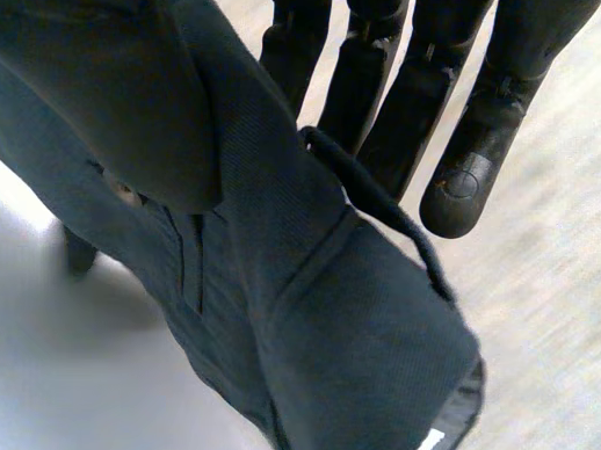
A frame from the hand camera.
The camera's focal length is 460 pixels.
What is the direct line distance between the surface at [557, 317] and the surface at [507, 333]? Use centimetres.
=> 5.5cm
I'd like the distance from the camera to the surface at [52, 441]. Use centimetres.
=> 30.5cm
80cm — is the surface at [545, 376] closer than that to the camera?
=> yes
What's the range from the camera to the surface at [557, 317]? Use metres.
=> 0.488m
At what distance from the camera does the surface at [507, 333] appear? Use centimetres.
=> 49.9cm
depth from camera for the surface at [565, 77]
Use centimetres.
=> 54.9cm
